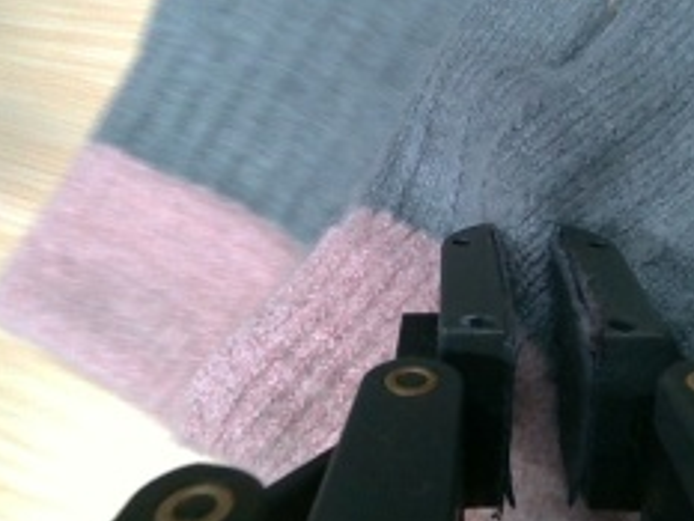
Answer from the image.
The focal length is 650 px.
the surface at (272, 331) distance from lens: 10 centimeters.
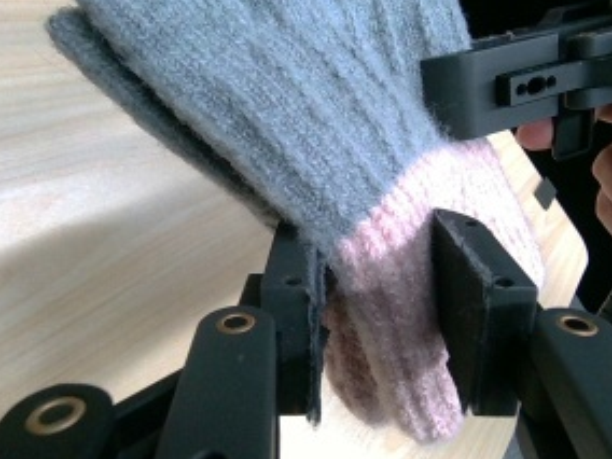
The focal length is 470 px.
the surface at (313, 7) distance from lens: 12 centimeters.
